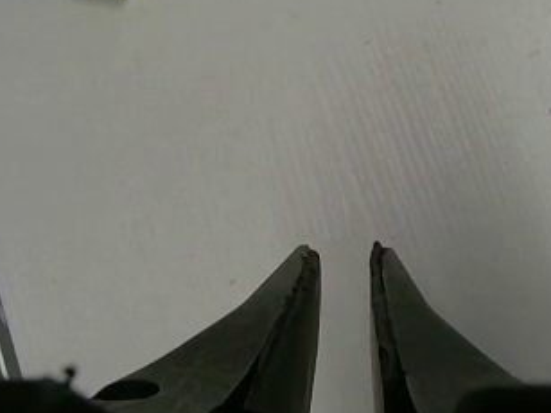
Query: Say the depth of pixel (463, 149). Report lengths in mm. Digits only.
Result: 279
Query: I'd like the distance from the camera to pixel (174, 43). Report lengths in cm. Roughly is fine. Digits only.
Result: 34
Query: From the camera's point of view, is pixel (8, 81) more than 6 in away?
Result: Yes.
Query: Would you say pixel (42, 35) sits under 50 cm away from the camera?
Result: Yes.
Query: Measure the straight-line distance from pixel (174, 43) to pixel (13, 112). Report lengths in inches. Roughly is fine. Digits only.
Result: 4
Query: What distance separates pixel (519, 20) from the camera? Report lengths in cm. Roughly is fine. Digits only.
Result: 27
